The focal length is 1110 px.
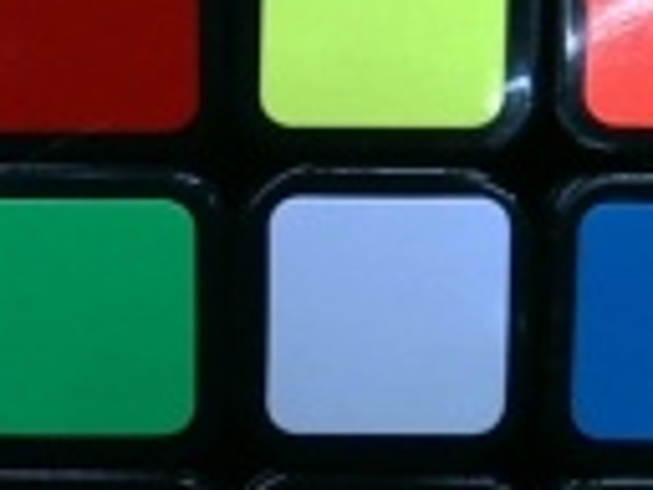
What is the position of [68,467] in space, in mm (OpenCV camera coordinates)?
(-18, 15, 75)

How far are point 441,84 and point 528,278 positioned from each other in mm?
14

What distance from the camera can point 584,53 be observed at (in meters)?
0.074

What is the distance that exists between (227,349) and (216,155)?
1.3 cm

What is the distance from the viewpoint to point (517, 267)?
75mm

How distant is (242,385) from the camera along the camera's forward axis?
0.075 metres

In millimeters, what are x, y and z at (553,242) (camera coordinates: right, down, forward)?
(15, 0, 75)

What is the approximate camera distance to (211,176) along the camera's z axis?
74 millimetres

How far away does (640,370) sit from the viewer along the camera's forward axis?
0.250 feet

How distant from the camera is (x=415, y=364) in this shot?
7.5 centimetres

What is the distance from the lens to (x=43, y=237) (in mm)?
72

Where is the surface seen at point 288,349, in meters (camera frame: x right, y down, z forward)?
(-0.003, 0.007, 0.074)

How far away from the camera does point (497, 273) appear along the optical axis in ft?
0.245

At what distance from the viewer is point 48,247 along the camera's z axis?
0.072 m

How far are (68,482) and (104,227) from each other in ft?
0.058

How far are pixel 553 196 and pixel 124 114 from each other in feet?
0.095
